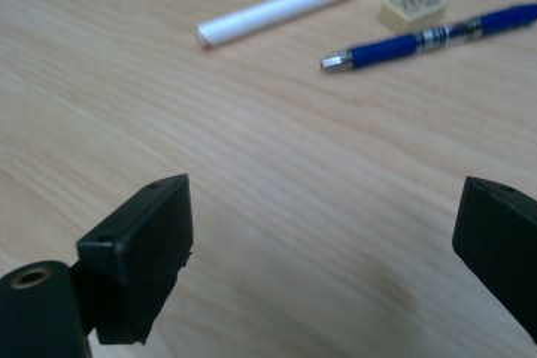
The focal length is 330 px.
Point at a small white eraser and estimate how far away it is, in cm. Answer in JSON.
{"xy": [406, 15], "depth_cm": 18.5}
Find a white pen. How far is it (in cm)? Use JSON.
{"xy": [228, 27], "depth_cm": 18.5}
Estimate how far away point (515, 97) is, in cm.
16.6
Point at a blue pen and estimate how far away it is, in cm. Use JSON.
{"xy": [355, 57], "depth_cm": 17.1}
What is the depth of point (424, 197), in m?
0.136
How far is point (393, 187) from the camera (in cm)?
13.9
